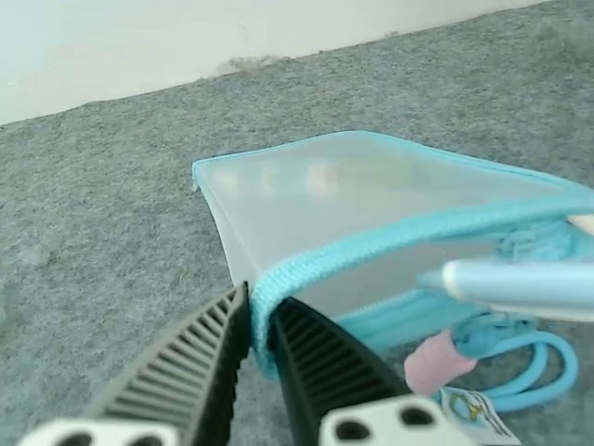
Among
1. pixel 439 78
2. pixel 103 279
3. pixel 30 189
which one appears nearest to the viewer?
pixel 103 279

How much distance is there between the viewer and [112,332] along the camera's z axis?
0.237 meters

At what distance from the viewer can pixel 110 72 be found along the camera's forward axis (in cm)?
40.4

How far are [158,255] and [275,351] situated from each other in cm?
17.8

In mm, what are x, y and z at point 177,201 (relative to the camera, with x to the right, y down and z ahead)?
(-85, -16, 305)

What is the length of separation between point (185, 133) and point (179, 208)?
0.093 meters

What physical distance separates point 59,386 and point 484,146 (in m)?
0.305

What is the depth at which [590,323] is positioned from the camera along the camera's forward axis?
0.205 metres

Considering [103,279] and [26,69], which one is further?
[26,69]

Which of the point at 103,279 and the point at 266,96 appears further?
the point at 266,96

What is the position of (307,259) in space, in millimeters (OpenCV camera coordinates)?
(3, 10, 115)

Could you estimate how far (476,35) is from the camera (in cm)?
41.0

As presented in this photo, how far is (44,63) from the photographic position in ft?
1.267

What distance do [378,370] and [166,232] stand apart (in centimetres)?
22.5

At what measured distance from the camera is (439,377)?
0.157 m

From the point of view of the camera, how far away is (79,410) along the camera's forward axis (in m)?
0.209

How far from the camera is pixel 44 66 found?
15.25 inches
